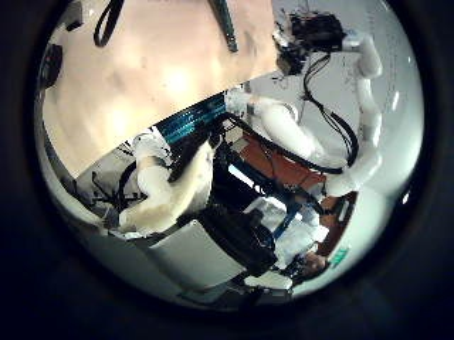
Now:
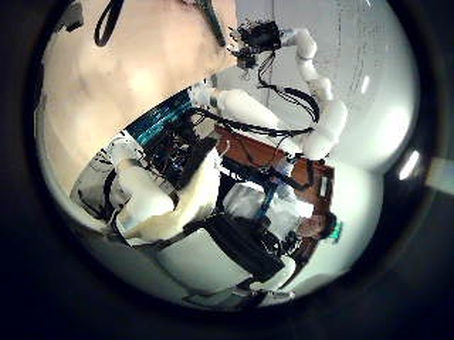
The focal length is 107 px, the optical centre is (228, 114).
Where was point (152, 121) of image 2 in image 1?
[184, 121]
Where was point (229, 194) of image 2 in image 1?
[249, 207]
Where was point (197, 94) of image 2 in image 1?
[233, 99]
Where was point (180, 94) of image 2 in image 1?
[215, 97]
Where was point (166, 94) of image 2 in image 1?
[202, 95]
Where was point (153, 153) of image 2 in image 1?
[179, 153]
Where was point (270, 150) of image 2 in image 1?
[298, 167]
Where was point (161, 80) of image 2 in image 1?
[197, 80]
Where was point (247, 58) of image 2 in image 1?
[292, 62]
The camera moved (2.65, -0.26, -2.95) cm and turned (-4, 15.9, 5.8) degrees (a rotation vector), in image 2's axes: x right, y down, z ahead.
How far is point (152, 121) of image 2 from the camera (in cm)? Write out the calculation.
In image 1: (184, 121)
Lens distortion: too large to triangulate
Depth by eye ≈ 39.2 cm
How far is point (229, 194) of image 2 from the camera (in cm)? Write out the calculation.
In image 1: (249, 207)
Lens distortion: too large to triangulate
Depth by eye ≈ 60.2 cm
